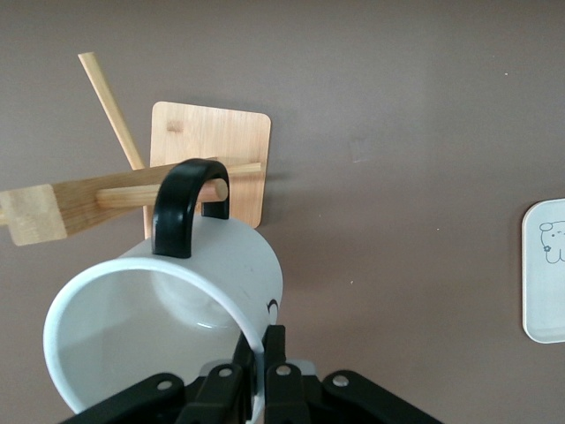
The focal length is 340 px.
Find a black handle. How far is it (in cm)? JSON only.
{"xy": [185, 208], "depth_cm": 12.7}
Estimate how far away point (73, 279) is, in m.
0.130
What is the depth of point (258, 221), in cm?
48.5
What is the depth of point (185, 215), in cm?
12.7
